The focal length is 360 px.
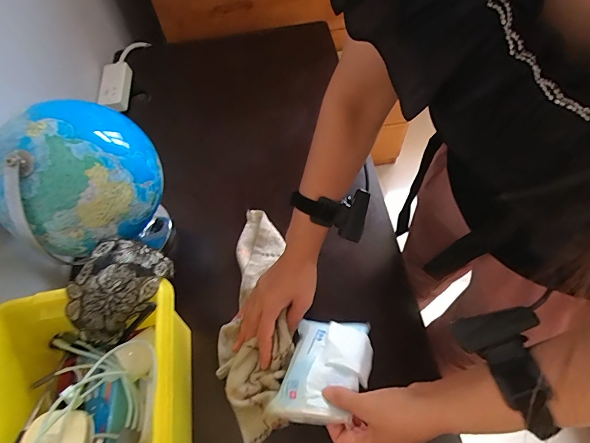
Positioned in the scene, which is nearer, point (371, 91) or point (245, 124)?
point (371, 91)

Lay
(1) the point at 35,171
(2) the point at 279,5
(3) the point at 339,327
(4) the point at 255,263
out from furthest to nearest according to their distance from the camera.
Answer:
1. (2) the point at 279,5
2. (4) the point at 255,263
3. (3) the point at 339,327
4. (1) the point at 35,171

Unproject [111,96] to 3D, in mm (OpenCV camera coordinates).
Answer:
(-387, -262, 738)

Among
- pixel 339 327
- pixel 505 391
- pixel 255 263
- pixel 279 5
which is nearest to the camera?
pixel 505 391

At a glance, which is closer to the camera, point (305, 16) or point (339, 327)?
point (339, 327)

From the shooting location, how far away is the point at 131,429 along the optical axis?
1.179 ft

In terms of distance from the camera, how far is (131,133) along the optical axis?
440 millimetres

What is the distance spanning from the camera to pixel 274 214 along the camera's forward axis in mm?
927

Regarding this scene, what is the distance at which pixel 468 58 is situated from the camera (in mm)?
228

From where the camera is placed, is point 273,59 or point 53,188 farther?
point 273,59

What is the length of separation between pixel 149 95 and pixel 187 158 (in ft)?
0.54

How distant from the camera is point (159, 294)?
1.263ft

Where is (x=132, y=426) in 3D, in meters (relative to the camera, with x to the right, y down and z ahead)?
(-0.167, 0.210, 0.365)

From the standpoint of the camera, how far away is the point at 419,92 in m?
0.26

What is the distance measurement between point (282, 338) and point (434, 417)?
0.20 meters

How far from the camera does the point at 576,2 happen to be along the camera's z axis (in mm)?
174

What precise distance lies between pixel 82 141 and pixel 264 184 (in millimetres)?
573

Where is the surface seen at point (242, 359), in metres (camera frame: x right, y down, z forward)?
(-0.069, 0.181, 0.470)

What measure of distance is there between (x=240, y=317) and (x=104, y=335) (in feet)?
0.60

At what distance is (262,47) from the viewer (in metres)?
0.92

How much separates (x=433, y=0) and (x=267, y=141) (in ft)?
2.41

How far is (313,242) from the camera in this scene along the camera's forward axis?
471mm

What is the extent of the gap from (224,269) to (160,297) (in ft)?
1.64
